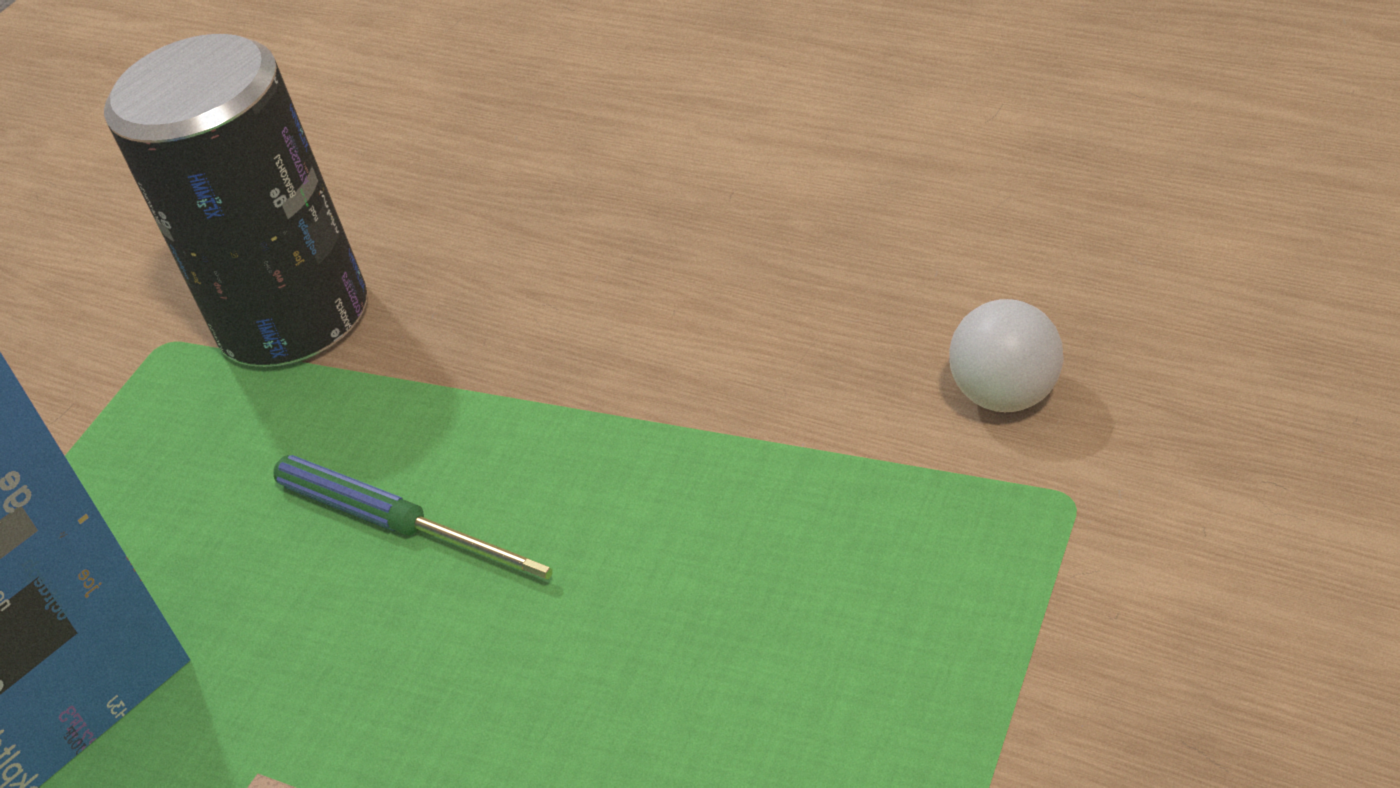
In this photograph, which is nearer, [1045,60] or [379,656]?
[379,656]

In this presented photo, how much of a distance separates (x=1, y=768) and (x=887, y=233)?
382mm

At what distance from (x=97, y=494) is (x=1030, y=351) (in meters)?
0.360

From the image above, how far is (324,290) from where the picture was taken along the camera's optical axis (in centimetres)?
69.6

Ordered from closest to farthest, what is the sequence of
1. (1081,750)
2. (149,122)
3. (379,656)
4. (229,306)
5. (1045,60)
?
1. (1081,750)
2. (379,656)
3. (149,122)
4. (229,306)
5. (1045,60)

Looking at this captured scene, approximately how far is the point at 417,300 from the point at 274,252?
75 millimetres

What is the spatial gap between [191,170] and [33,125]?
0.293 meters

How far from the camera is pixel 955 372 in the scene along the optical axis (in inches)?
24.13

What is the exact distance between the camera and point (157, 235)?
795 millimetres

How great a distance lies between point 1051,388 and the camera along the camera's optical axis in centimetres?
61.1

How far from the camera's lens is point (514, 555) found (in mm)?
605

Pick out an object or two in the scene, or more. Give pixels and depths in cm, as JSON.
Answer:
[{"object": "ball", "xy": [1006, 355], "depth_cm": 59.7}]

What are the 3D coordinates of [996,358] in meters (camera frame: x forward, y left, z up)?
(0.598, -0.102, 0.012)

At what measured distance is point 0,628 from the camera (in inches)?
21.35

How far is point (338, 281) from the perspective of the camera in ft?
2.304

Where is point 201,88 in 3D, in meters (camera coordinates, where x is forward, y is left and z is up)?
(0.643, 0.184, 0.113)

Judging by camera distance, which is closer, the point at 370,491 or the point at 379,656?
the point at 379,656

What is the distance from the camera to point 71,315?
2.504 ft
